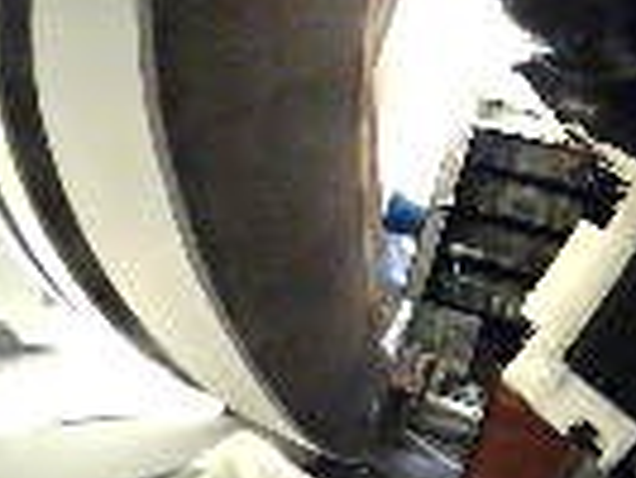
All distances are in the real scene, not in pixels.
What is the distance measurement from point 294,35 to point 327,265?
1.697 meters

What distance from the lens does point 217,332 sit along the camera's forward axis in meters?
2.382

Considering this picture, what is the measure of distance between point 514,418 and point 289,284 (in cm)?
186.2

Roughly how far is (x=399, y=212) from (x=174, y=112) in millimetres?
2630

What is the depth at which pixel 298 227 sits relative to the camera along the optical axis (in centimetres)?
259.0

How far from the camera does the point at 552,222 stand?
2912 millimetres

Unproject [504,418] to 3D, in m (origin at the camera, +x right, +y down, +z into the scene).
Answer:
(1.226, 1.207, 2.060)

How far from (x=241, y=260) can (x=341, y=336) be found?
5.437 ft

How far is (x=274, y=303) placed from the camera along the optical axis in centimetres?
261.0

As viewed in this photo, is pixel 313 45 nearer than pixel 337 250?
Yes

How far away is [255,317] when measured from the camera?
8.171ft

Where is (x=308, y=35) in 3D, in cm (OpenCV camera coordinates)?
(-11.1, -114.9, 204.8)

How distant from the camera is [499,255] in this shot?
10.354 ft

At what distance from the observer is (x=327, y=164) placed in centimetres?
262.6

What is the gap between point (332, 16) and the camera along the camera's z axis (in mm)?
2112

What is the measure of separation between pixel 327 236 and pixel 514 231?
1.715 metres

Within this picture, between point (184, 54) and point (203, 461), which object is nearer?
point (203, 461)

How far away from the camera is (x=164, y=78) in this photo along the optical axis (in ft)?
4.906

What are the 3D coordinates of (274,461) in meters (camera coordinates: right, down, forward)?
(-0.064, 0.252, 0.388)

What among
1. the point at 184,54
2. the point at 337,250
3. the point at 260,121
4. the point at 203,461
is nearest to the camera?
the point at 203,461

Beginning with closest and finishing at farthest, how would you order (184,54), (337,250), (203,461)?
(203,461) → (184,54) → (337,250)

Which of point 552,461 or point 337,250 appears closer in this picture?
point 552,461

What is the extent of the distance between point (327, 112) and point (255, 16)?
0.849 meters
